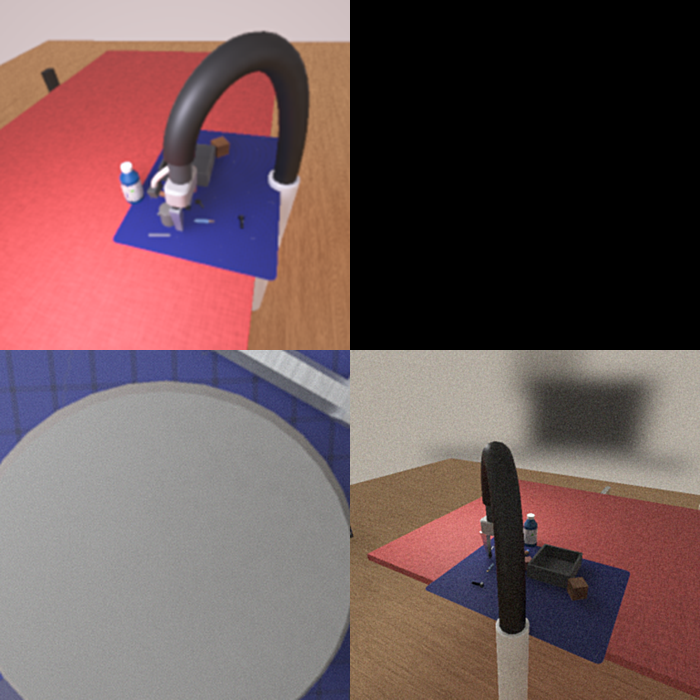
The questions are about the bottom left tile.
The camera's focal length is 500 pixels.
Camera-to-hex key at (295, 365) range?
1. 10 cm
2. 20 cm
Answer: 1
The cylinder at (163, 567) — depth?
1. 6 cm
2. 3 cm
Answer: 1
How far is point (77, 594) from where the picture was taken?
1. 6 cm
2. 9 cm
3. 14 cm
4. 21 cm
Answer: 1
